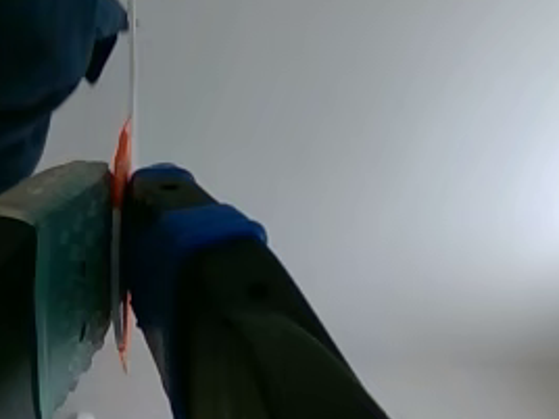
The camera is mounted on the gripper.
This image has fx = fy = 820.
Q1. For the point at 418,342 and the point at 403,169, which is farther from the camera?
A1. The point at 418,342.

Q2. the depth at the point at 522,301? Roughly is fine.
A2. 2.3 m.

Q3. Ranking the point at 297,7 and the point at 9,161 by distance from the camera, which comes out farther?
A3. The point at 297,7.

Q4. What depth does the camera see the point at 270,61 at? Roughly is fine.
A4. 1.4 m.

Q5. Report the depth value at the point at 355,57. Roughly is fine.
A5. 1.4 m.

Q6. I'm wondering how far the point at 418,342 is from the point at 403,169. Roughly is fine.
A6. 1.0 m.

